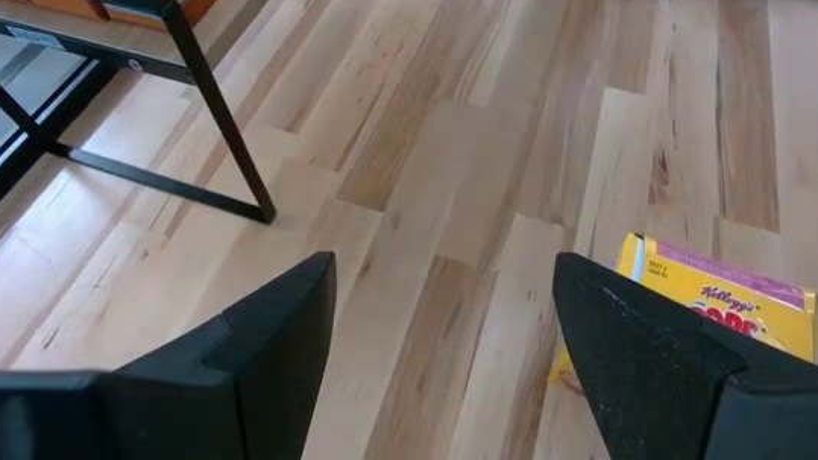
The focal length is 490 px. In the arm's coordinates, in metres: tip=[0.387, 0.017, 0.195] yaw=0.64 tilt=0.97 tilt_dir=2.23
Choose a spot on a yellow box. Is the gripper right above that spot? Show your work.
Yellow box: at (762, 307)
Where the gripper would land: (436, 436)
Offset right in the picture ≈ 0.121 m
Offset up in the picture ≈ 0.022 m
Picture right, in the arm's axes = (cos(yaw), sin(yaw)) = (cos(0.64), sin(0.64)) = (0.802, 0.597)
Picture up, in the arm's axes = (-sin(yaw), cos(yaw)) = (-0.597, 0.802)
Move = offset right · picture right + offset up · picture up = 0.121 · (0.802, 0.597) + 0.022 · (-0.597, 0.802) = (0.084, 0.090) m
Target = tip + move = (0.387, 0.017) + (0.084, 0.090) = (0.471, 0.107) m
Distance to move = √(0.084² + 0.090²) = 0.123 m
Lined up (within 0.02 m)? 0.123 ≥ 0.02, so no
